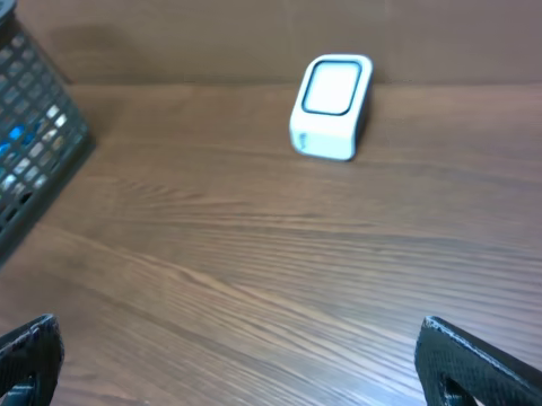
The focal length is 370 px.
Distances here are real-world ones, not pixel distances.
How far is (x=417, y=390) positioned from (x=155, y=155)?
1.734 feet

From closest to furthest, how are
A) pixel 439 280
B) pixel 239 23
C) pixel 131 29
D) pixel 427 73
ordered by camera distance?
1. pixel 439 280
2. pixel 427 73
3. pixel 239 23
4. pixel 131 29

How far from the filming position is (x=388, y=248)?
434 millimetres

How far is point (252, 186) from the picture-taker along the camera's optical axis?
1.783ft

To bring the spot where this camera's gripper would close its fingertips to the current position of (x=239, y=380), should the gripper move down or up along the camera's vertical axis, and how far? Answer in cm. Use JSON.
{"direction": "down", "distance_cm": 15.7}

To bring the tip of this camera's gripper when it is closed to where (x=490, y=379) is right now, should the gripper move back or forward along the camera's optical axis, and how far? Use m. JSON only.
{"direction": "back", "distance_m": 0.023}

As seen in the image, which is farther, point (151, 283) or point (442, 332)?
point (151, 283)

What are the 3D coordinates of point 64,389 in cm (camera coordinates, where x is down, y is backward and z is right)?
(23.6, -43.7, -26.0)

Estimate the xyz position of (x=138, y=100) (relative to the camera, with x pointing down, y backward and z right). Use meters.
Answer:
(-0.224, -0.776, -0.291)

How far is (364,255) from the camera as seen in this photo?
43.7 centimetres

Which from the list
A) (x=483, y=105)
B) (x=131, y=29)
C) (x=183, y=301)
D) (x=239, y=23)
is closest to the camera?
(x=183, y=301)

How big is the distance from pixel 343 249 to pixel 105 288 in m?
0.338

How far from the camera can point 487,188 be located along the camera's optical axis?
0.445 metres

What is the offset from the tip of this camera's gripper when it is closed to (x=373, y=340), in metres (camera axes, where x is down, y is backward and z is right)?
(0.105, -0.288, 0.112)

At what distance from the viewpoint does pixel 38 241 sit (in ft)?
1.989

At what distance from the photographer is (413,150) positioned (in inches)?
19.82

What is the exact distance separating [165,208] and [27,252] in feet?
0.884

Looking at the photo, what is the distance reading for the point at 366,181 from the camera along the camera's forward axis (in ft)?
1.628

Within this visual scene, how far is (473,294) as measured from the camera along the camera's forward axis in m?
0.384

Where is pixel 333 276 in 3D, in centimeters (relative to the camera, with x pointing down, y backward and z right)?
(8.5, -43.2, 7.1)

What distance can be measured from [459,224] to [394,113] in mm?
200

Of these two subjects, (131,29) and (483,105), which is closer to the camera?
(483,105)

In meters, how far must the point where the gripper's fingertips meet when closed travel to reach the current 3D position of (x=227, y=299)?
0.368

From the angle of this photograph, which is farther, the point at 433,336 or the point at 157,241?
the point at 157,241

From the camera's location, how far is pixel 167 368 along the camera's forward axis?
0.420m

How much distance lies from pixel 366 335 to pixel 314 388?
75 millimetres

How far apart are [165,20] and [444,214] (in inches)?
22.38
